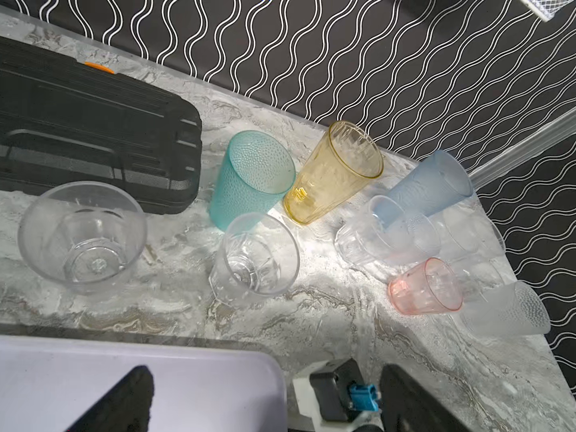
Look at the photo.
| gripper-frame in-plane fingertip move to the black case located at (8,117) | 0.23 m left / 0.06 m up |
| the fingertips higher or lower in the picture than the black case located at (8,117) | Lower |
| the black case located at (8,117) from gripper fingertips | 0.31 m |
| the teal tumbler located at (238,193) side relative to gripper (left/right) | Left |
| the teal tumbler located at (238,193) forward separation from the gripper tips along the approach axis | 0.20 m |
